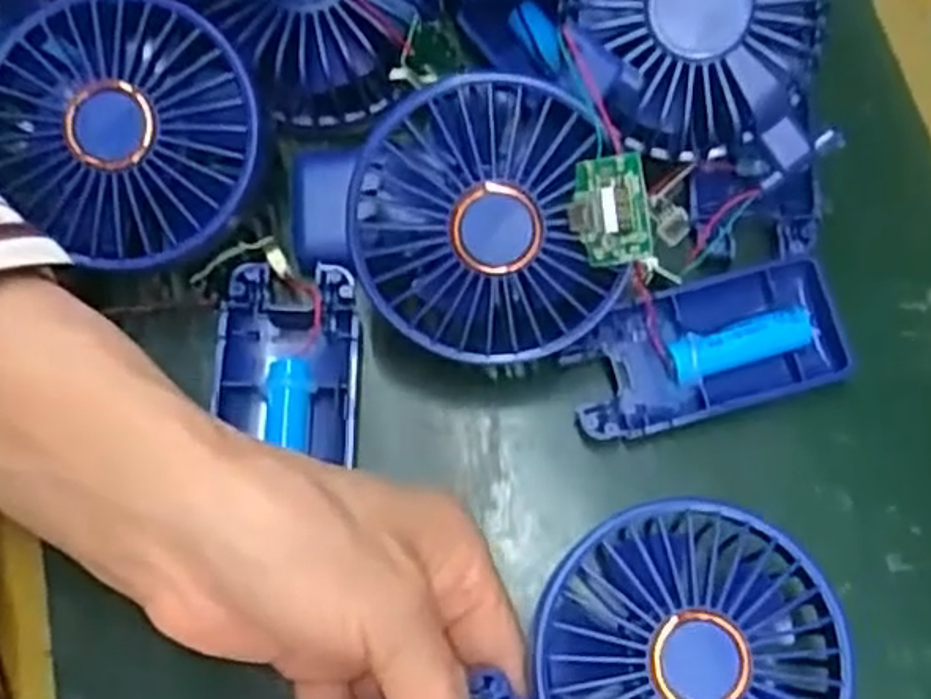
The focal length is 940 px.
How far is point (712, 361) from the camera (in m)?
0.307
